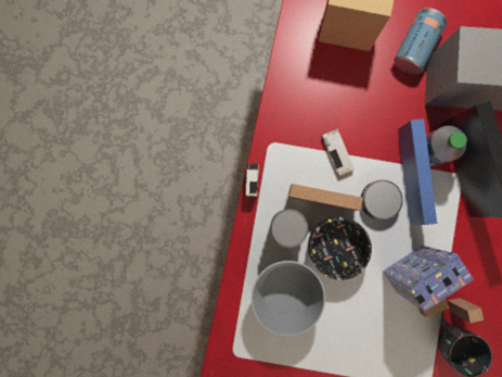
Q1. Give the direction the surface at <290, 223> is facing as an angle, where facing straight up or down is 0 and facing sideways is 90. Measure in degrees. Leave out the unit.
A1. 0

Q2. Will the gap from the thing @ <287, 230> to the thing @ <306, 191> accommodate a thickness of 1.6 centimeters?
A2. Yep.

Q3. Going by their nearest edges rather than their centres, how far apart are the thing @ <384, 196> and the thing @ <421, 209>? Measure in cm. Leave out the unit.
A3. 1.7

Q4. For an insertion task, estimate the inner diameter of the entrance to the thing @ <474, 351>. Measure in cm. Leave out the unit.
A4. 7.9

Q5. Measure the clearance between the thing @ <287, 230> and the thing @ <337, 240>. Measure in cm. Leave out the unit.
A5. 1.4

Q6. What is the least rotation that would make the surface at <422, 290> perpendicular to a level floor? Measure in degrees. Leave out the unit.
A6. 90

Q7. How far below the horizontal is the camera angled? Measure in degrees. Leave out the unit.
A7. 86

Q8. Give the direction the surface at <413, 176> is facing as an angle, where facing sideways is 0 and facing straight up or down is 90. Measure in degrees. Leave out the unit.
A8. 1

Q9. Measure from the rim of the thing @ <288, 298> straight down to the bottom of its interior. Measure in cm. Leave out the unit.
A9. 8.1

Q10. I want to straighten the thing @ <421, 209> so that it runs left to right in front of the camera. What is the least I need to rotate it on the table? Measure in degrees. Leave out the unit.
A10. 84

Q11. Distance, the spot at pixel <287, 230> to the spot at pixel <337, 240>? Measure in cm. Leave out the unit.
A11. 15.2

